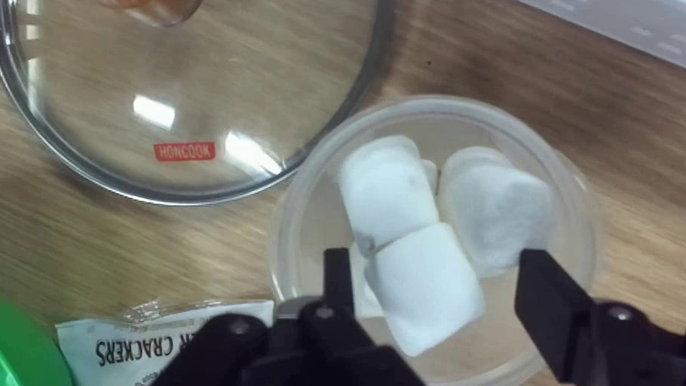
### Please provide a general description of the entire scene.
A clear plastic bowl holding several white marshmallows rests on a wooden surface, with dark gripper fingers extending over it from the lower edge. A glass lid bearing a red label lies at the upper left, and a cracker packet is at the lower left beside a bright green object. Part of a translucent white item is visible in the upper right corner.

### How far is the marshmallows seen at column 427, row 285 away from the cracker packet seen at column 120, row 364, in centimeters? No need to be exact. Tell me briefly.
About 15 centimetres apart.

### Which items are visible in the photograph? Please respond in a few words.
Marshmallows, plastic bowl, glass lid, cracker packet.

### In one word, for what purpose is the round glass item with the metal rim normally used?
Covering

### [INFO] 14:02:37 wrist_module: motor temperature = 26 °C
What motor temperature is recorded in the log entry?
The recorded motor temperature is 26 °C.

